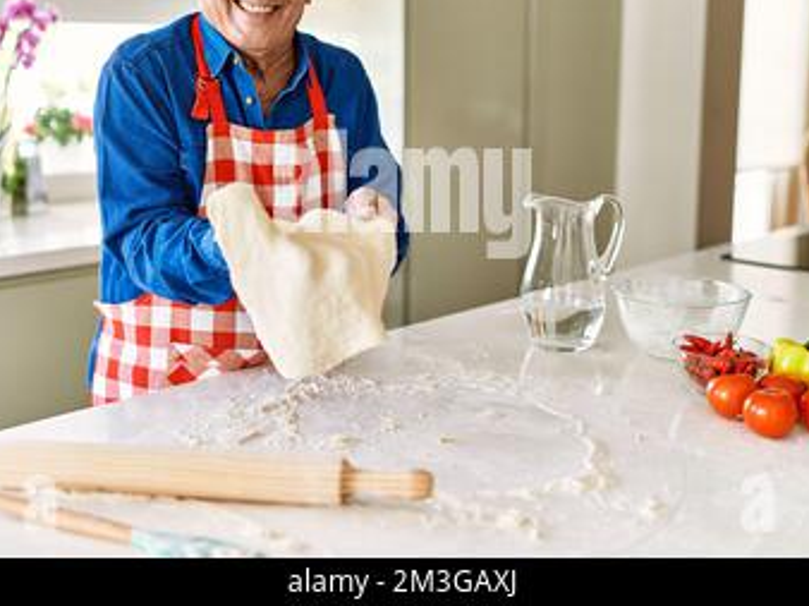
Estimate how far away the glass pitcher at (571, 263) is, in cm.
144.5
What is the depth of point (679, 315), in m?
1.41
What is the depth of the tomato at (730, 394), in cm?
120.3
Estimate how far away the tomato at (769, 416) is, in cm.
114.6
